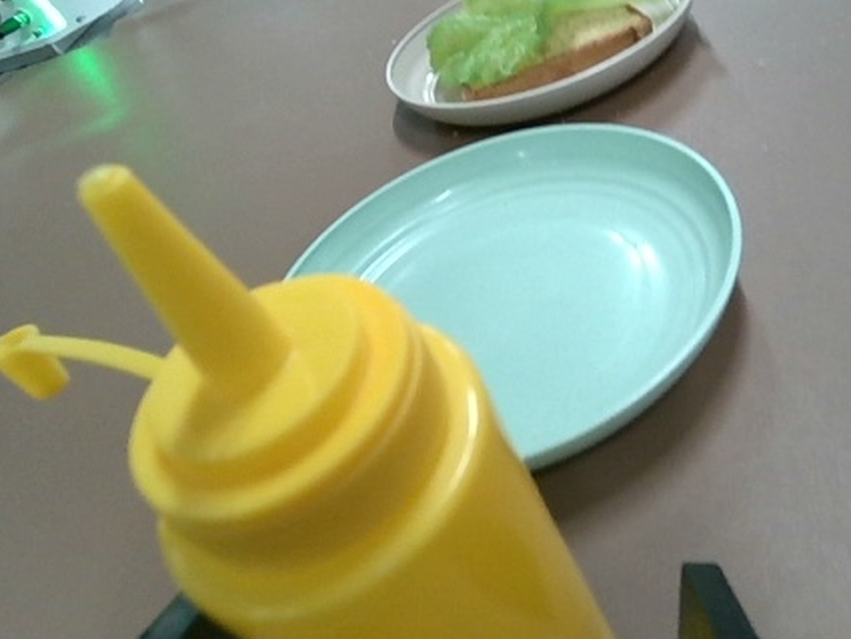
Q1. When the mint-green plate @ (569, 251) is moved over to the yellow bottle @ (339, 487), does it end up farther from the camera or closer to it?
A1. Closer

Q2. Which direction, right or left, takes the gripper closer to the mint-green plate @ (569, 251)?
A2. Right

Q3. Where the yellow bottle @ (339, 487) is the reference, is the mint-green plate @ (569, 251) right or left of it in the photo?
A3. Right

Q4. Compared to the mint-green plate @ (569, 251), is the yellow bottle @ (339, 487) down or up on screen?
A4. Down

